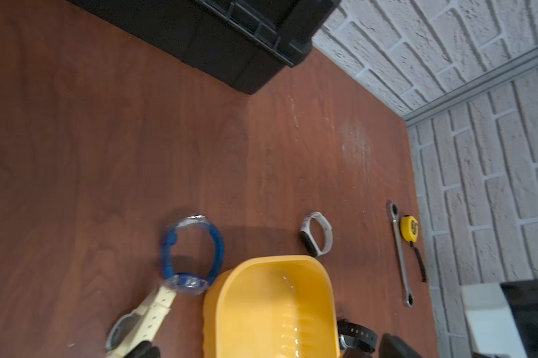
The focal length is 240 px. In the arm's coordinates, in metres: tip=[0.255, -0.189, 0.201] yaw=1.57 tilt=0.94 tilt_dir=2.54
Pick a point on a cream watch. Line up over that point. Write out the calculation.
Cream watch: pixel (148, 315)
Spot straight below the gripper: (169, 308)
Gap right in the picture: about -0.016 m
Gap up in the picture: about -0.005 m
Picture right, in the arm's axes = (cos(yaw), sin(yaw)) = (cos(1.57), sin(1.57)) = (0.001, 1.000)
Picture up, in the arm's axes = (-sin(yaw), cos(yaw)) = (-1.000, 0.001)
Move = gap right * picture right + gap up * picture up = -0.016 * (0.001, 1.000) + (-0.005) * (-1.000, 0.001) = (0.005, -0.016) m
Target = tip + move = (0.255, -0.189) + (0.005, -0.016) = (0.260, -0.205) m
Length of the move = sqrt(0.005^2 + (-0.016)^2) = 0.017 m
Lined up to begin with (within 0.02 m)? 0.017 < 0.02, so yes
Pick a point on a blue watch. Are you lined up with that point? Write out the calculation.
Blue watch: pixel (189, 282)
Spot straight below the gripper: (169, 308)
Gap right in the picture: about 0.019 m
Gap up in the picture: about 0.020 m
Picture right, in the arm's axes = (cos(yaw), sin(yaw)) = (cos(1.57), sin(1.57)) = (0.001, 1.000)
Picture up, in the arm's axes = (-sin(yaw), cos(yaw)) = (-1.000, 0.001)
Move = gap right * picture right + gap up * picture up = 0.019 * (0.001, 1.000) + 0.020 * (-1.000, 0.001) = (-0.020, 0.019) m
Target = tip + move = (0.255, -0.189) + (-0.020, 0.019) = (0.235, -0.170) m
Length of the move = sqrt((-0.020)^2 + 0.019^2) = 0.028 m
Lined up (within 0.02 m)? 0.028 >= 0.02, so no
